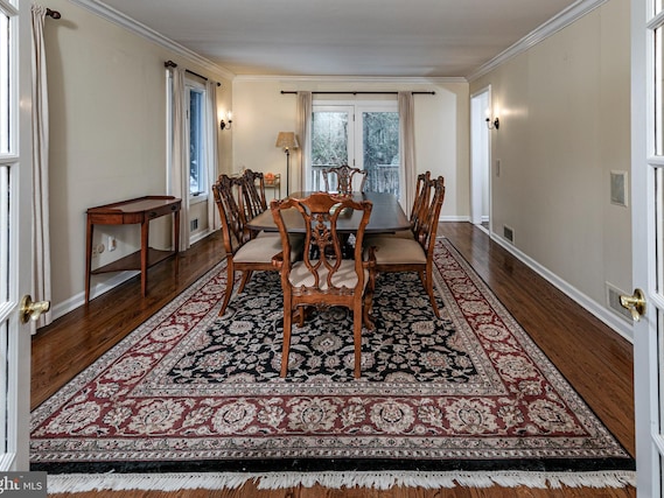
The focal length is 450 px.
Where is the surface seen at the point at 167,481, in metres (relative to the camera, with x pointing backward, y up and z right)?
(-1.69, -0.87, -0.62)

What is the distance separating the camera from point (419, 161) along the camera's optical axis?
7.81m

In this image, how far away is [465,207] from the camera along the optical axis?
7901 millimetres

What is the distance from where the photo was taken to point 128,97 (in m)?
4.40

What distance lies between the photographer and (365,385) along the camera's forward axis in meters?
2.37

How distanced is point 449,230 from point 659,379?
20.5 feet

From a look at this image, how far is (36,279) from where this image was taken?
3.16m

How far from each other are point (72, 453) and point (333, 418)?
1087mm

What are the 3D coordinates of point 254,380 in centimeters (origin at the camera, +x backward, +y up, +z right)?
(-244, -72, -42)

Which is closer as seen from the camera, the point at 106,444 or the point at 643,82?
the point at 643,82

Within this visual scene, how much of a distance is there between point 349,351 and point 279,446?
98cm

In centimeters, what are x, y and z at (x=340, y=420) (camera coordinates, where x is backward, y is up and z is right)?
(-205, -79, 4)

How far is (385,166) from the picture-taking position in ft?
26.0

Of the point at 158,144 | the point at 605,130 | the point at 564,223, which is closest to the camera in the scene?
the point at 605,130

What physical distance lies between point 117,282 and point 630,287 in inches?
166

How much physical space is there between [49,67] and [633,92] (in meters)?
3.70

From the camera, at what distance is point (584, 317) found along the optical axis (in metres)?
3.31

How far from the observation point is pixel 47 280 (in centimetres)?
320

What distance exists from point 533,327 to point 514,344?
385 millimetres

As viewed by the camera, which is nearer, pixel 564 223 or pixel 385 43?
pixel 564 223

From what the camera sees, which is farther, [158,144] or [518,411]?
[158,144]

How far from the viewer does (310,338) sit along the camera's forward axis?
2985 mm

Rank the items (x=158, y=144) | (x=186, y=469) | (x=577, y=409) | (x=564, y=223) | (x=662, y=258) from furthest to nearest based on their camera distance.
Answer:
(x=158, y=144) > (x=564, y=223) > (x=577, y=409) > (x=186, y=469) > (x=662, y=258)
